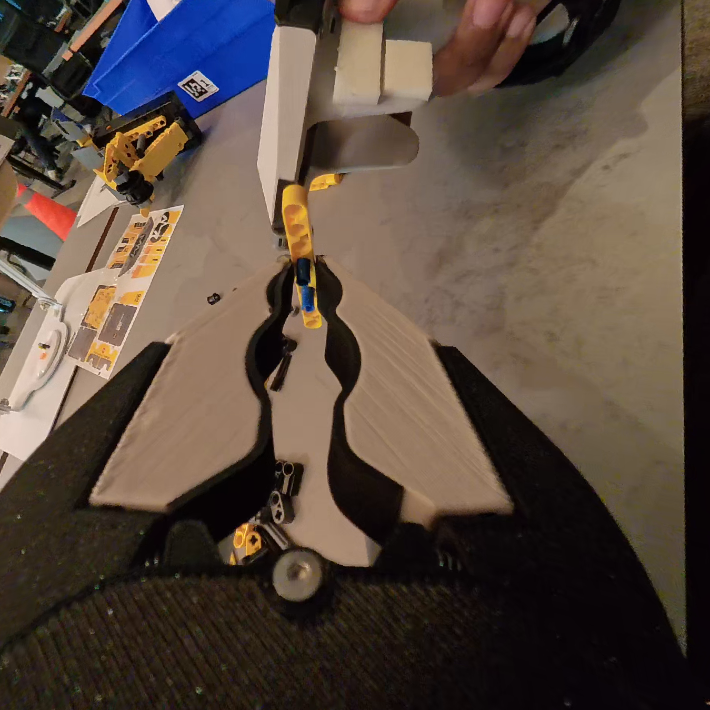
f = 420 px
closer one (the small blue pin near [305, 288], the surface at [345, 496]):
The surface at [345, 496]
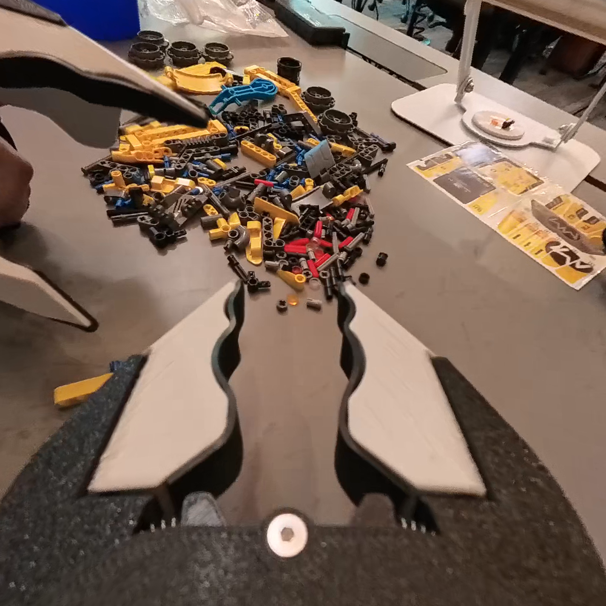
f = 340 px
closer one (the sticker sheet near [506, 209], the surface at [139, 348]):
The surface at [139, 348]
